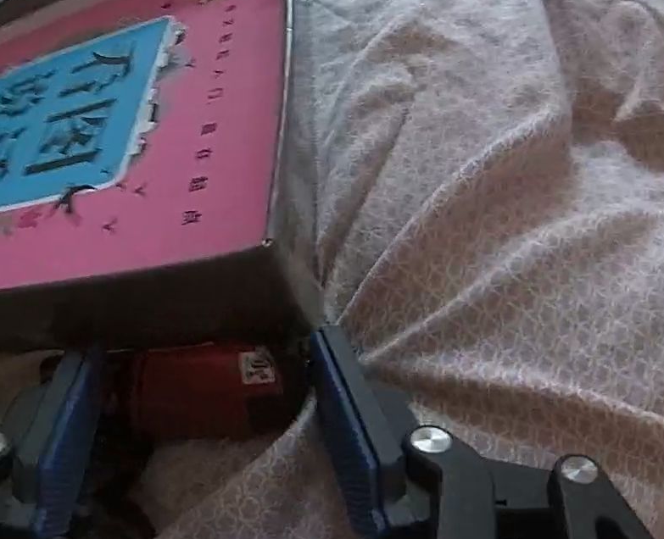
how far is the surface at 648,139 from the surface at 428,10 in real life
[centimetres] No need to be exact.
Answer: 9
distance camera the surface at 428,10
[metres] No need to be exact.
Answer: 0.18
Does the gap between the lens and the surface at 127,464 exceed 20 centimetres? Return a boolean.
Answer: False
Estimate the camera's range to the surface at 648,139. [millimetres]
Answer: 137
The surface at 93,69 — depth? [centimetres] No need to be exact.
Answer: 21
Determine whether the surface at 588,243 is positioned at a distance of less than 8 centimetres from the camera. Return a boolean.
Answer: False
